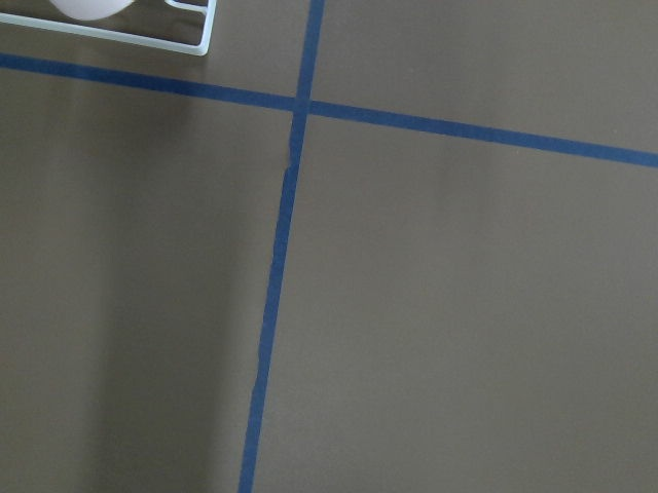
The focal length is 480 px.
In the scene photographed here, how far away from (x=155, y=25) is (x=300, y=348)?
0.813ft

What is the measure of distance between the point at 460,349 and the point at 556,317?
7.5 centimetres

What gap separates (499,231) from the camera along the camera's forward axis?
34.3 cm

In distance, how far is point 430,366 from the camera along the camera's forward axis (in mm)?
346

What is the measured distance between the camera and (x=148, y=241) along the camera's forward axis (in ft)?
1.098

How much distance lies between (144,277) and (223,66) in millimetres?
158

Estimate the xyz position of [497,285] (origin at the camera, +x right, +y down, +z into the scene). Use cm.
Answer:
(12.1, 2.9, 34.4)

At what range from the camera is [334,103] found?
0.335m

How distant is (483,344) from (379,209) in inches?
4.91

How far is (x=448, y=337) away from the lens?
1.132 feet

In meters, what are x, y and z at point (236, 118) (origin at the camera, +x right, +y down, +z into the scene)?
(-0.065, -0.089, 0.333)

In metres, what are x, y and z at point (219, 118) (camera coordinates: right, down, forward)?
(-0.077, -0.088, 0.332)

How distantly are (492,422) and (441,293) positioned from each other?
10.4 centimetres

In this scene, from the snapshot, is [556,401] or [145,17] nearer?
[145,17]

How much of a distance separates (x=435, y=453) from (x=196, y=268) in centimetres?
22.0

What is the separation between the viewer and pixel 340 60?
1.094ft

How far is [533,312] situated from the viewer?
0.346 m

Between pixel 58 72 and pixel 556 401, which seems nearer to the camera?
pixel 58 72

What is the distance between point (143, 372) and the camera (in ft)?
1.112

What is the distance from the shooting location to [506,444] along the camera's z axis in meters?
0.350
